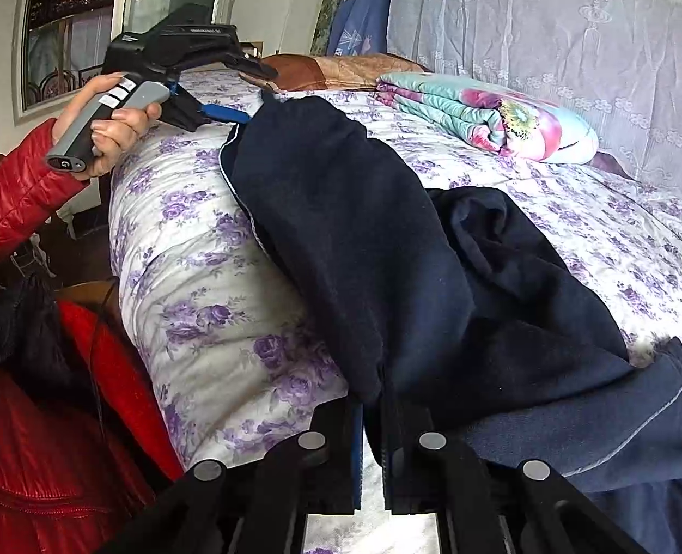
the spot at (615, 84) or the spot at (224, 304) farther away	The spot at (615, 84).
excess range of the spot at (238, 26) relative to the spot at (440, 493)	125.3 cm.
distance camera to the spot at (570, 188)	51.4 cm.
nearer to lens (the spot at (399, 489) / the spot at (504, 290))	The spot at (399, 489).
